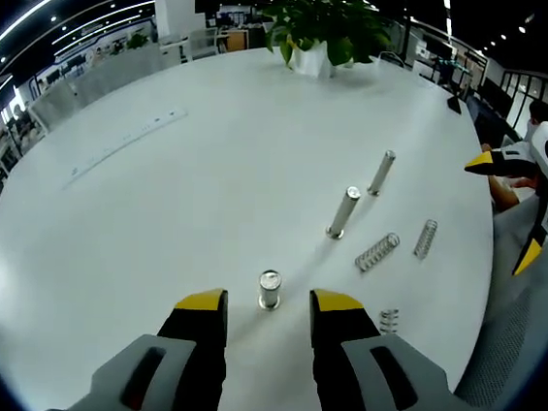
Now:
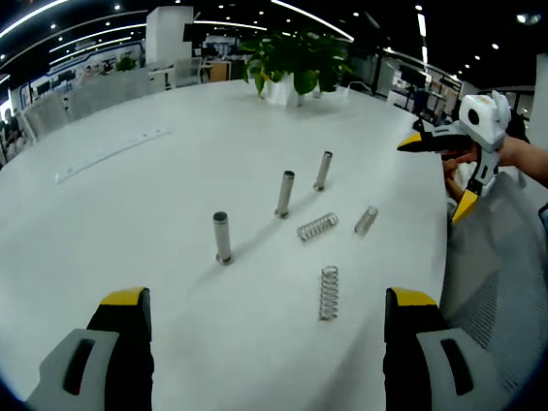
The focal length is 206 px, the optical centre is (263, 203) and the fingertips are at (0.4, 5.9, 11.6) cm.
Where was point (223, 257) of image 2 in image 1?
[268, 304]
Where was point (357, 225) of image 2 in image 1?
[416, 246]
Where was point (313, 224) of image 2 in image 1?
[373, 250]
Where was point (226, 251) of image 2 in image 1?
[272, 300]
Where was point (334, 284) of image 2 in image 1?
[393, 327]
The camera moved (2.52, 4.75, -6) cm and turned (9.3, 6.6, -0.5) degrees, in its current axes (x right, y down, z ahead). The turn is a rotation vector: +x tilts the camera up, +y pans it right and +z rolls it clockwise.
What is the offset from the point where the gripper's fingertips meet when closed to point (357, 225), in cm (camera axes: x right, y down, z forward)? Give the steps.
Same point in image 1: (416, 246)
Lens distortion: too large to triangulate
Depth ≈ 23.4 cm
Right of the camera ≈ 11.6 cm
Down from the camera ≈ 2.7 cm
Offset = (right, down, depth) - fingertips = (11.6, 2.7, 23.4) - (0.4, 5.9, 11.6) = (11.2, -3.2, 11.8) cm
If I closed now, would that point be between the fingertips? no
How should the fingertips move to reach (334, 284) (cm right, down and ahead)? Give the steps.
Same point in image 1: (393, 327)
Lens distortion: too large to triangulate
Depth ≈ 18.2 cm
Right of the camera ≈ 6.9 cm
Down from the camera ≈ 7.9 cm
Offset = (right, down, depth) - fingertips = (6.9, 7.9, 18.2) - (0.4, 5.9, 11.6) = (6.5, 2.0, 6.6) cm
If I closed now, would that point be between the fingertips? no
